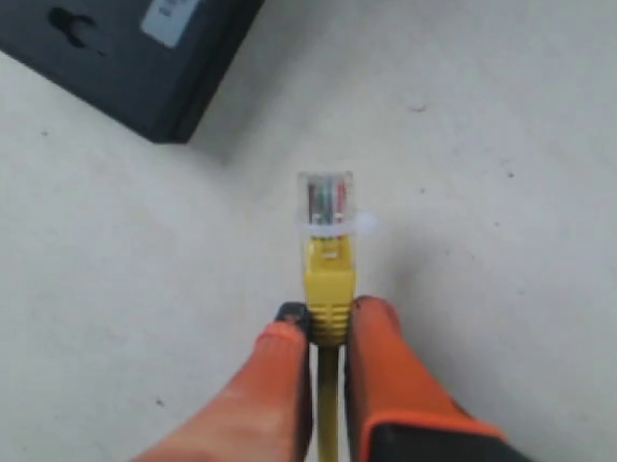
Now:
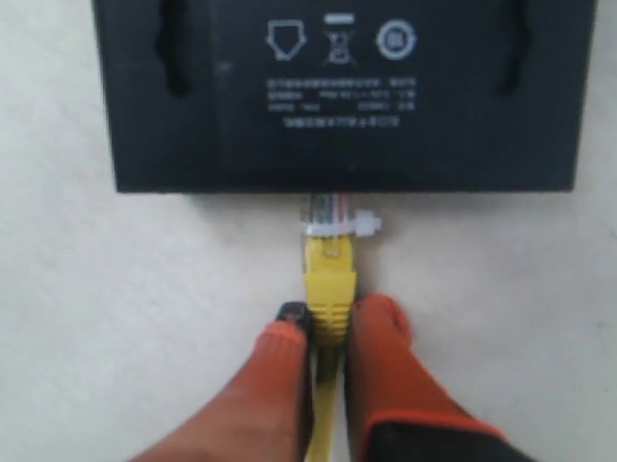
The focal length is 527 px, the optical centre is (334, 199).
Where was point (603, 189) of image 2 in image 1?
[394, 92]
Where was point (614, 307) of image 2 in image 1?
[433, 192]
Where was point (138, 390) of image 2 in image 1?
[54, 333]
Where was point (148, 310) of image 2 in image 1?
[52, 257]
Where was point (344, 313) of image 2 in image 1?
moved
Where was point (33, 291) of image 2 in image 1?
out of view
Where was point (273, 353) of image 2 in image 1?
on the gripper
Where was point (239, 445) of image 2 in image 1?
on the gripper
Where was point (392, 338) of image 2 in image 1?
on the gripper
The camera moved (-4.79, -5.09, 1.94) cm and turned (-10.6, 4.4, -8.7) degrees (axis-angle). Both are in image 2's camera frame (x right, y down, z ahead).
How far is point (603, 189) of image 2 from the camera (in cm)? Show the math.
Same point in image 1: (394, 92)
Lens distortion: small
Without the rotation = (394, 92) rotated by (10.6, -4.4, 8.7) degrees = (379, -5)
Disparity in x = 379 - 603 = -224 px
Pixels from centre = 379 - 334 = 45 px
Depth = (focal length × move right - pixels from centre × move ahead) / disparity = (527 × (-4.79) - 45 × 1.94) / (-224) = (-2524.33 - 87.3) / (-224) = -2611.63 / (-224) = 11.7 cm
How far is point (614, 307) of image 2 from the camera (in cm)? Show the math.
Same point in image 1: (433, 192)
Lens distortion: small
Without the rotation = (433, 192) rotated by (10.6, -4.4, 8.7) degrees = (400, 106)
Disparity in x = 400 - 614 = -214 px
Pixels from centre = 400 - 334 = 66 px
Depth = (focal length × move right - pixels from centre × move ahead) / disparity = (527 × (-4.79) - 66 × 1.94) / (-214) = (-2524.33 - 128.04) / (-214) = -2652.37 / (-214) = 12.4 cm
